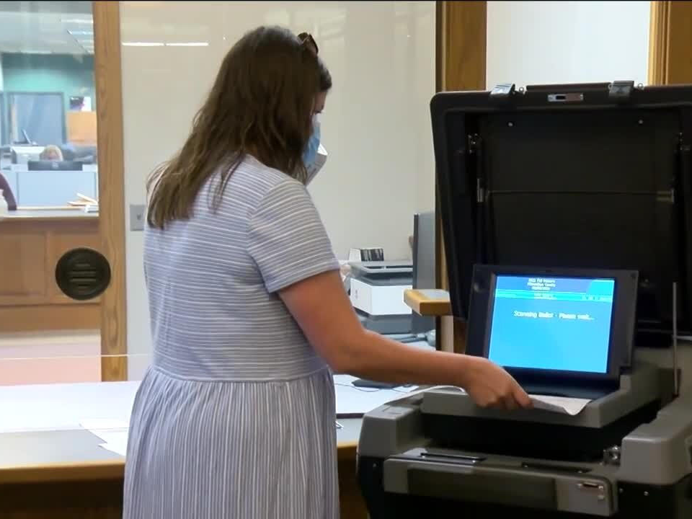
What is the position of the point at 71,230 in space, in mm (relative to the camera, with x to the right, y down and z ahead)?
(-599, -64, 2214)

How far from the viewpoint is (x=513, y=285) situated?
5.23ft

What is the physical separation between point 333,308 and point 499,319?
0.45 metres

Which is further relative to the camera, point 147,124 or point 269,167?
point 147,124

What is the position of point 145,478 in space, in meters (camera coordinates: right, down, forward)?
(-0.27, 0.30, 1.37)

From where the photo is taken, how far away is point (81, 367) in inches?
86.1

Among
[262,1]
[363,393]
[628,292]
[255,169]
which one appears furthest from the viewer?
[262,1]

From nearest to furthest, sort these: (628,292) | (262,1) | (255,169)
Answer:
(255,169)
(628,292)
(262,1)

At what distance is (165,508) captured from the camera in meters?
1.33

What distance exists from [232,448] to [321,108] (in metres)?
0.47

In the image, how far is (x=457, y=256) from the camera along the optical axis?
1756 millimetres

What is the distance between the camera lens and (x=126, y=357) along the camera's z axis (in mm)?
2217

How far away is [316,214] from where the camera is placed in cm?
126

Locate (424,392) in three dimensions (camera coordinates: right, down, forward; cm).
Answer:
(12, 20, 153)

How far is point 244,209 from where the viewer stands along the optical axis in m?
1.23

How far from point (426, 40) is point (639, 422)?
111 cm

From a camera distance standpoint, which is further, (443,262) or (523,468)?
(443,262)

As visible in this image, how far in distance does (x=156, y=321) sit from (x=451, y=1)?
1132mm

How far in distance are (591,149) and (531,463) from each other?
54cm

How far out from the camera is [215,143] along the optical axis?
1292 millimetres

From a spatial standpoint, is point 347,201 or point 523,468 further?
point 347,201

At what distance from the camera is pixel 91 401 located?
2.13 metres

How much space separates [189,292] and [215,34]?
1.43 meters
